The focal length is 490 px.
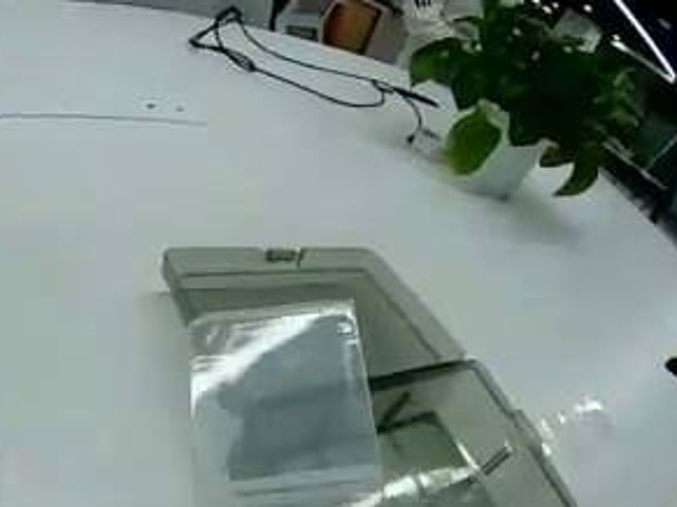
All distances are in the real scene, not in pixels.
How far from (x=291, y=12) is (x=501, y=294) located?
2.665 meters

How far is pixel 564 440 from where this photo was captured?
1.110 feet

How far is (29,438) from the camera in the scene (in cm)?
17.5

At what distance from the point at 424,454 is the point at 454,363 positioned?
56 millimetres

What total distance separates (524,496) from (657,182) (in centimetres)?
200.2

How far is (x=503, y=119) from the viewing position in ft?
2.056

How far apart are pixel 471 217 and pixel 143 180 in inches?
15.78

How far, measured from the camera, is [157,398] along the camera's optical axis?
8.79 inches

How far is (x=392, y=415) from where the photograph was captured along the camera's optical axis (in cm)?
27.0

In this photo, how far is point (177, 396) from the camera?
0.231 metres

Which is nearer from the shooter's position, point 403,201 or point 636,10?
point 403,201

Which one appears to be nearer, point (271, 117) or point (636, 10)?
point (271, 117)

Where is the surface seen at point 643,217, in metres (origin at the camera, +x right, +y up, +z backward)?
(1.117, 0.174, -1.551)

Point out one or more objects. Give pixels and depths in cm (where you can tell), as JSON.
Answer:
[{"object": "box", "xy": [468, 452], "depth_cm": 27.9}, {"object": "long clear divider", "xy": [282, 461]}]

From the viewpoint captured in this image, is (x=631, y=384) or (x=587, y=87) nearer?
(x=631, y=384)

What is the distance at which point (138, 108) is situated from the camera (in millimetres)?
478

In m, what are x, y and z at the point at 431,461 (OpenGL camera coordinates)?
(0.057, -0.120, -0.265)

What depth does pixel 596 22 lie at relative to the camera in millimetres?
4408
